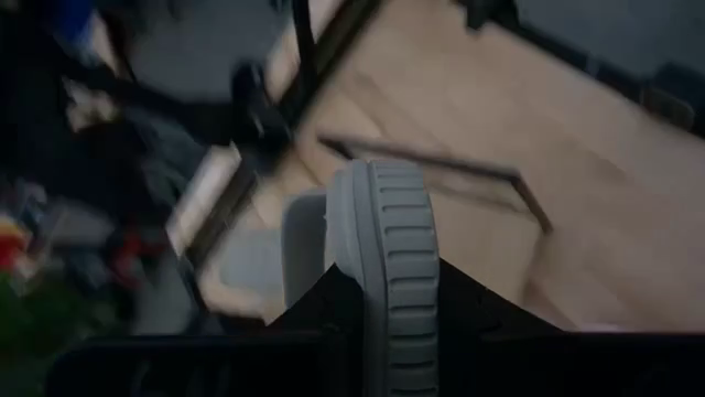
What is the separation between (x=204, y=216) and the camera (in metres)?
0.81

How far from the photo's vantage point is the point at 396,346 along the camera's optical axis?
7.7cm

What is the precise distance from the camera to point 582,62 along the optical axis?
0.39 m

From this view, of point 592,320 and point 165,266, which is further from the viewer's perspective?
point 165,266

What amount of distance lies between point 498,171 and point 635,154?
0.13 metres

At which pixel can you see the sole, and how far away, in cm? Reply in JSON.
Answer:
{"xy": [386, 276], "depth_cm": 7.9}

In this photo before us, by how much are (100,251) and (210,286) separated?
2.84 meters

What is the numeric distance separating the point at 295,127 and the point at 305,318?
634 millimetres

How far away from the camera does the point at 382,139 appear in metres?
0.54

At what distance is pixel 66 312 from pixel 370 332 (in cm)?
367.3

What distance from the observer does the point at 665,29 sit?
0.34 m

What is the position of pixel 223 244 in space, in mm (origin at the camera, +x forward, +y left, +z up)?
(759, 282, -90)

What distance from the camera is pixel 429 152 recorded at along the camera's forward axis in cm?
48.8

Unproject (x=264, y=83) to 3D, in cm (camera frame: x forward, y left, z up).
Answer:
(74.5, 18.9, 24.8)

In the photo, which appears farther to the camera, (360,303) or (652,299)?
(652,299)

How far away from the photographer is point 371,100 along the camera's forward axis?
567 mm

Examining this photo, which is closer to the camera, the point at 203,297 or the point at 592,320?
the point at 592,320

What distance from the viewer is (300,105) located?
0.65m
